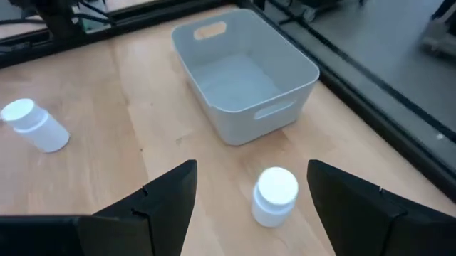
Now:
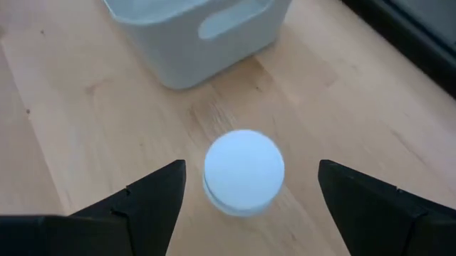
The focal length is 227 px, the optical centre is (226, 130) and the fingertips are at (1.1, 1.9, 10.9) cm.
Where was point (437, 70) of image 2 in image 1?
[401, 147]
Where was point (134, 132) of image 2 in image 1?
[205, 169]
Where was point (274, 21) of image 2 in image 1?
[296, 110]
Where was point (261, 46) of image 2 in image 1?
[287, 123]
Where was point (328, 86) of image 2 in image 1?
[329, 151]
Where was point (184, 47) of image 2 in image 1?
[244, 123]
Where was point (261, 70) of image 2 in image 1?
[285, 138]
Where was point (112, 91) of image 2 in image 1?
[192, 142]
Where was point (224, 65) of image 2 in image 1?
[263, 133]
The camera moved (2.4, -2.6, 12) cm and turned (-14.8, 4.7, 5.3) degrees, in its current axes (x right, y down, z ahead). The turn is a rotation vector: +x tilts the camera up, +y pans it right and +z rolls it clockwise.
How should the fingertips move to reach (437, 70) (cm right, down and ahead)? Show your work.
Match in image 1: (401, 147)
Lens distortion: small
Without the rotation = (401, 147) rotated by (14.8, -4.7, -5.3) degrees = (375, 74)
Shift in x = 375 - 437 = -62 px
Pixels from centre = 375 - 226 = 149 px
Depth = (focal length * move right - pixels from centre * move ahead) / shift = (227 * 2.4 - 149 * 12) / (-62) = (544.8 - 1788) / (-62) = -1243.2 / (-62) = 20.1 cm
Right of the camera ~ 18.9 cm
Down from the camera ~ -5.4 cm
Offset = (right, down, depth) - fingertips = (18.9, -5.4, 20.1) - (1.1, 1.9, 10.9) = (17.8, -7.3, 9.2) cm
If I closed now, would that point be between the fingertips? no
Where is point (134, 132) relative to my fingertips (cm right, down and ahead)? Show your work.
Match in image 1: (205, 169)
Lens distortion: small
Without the rotation = (205, 169) rotated by (14.8, -4.7, -5.3) degrees = (187, 113)
Shift in x = 187 - 134 = 53 px
Pixels from centre = 187 - 226 = -39 px
Depth = (focal length * move right - pixels from centre * move ahead) / shift = (227 * 2.4 - (-39) * 12) / 53 = (544.8 - (-468)) / 53 = 1012.8 / 53 = 19.1 cm
Right of the camera = (x - centre x) * depth / focal length = (134 - 226) * 19.1 / 227 = -7.7 cm
Down from the camera = (y - centre y) * depth / focal length = (132 - 130) * 19.1 / 227 = 0.2 cm
Offset = (right, down, depth) - fingertips = (-7.7, 0.2, 19.1) - (1.1, 1.9, 10.9) = (-8.8, -1.7, 8.2) cm
If I closed now, would that point be between the fingertips? no
